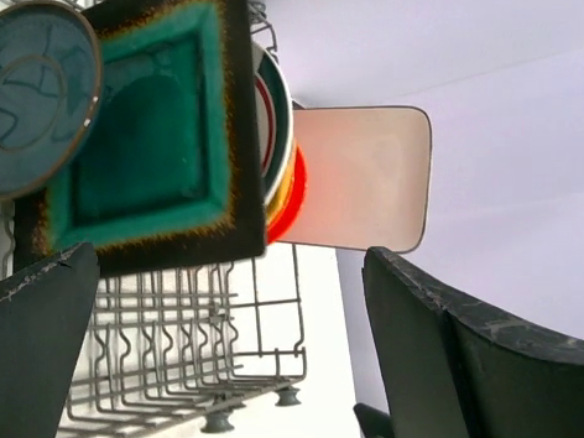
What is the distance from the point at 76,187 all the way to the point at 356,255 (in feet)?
2.268

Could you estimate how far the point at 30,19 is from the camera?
308mm

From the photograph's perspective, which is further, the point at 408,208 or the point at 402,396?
the point at 408,208

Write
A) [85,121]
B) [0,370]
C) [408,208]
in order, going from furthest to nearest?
[408,208], [85,121], [0,370]

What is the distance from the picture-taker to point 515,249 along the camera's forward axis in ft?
2.798

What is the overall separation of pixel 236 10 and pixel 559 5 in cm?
60.6

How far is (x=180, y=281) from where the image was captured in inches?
20.29

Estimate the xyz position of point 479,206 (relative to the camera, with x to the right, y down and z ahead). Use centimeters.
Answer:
(32.6, -2.3, 88.3)

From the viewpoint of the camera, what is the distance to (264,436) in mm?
618

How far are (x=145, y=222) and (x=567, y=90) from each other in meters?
0.794

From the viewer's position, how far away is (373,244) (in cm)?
51.1

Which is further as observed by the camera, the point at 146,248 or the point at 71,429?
the point at 71,429

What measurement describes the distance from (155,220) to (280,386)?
26.4cm

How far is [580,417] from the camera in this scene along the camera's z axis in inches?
2.26

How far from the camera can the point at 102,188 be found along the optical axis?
0.330 metres

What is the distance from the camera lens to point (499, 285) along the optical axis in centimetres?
85.9

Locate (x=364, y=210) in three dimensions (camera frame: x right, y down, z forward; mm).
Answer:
(75, -9, 518)

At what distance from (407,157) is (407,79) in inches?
17.16

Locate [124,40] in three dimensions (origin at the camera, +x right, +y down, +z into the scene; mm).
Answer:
(-123, -131, 342)

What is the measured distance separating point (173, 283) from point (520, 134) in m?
0.662

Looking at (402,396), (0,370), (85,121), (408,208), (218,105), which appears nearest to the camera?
(0,370)

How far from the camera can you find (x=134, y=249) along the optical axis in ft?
0.995

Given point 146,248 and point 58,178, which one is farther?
point 58,178
